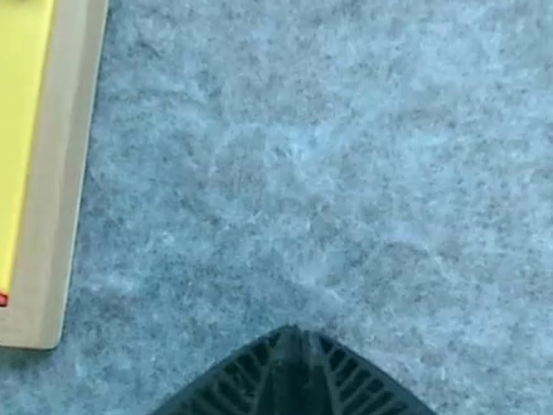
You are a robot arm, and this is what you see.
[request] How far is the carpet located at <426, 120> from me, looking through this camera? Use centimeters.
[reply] about 13.8 cm
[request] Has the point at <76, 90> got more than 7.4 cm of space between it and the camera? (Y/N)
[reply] Y
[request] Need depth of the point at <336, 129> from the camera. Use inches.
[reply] about 5.6 in
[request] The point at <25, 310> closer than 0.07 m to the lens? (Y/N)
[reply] N
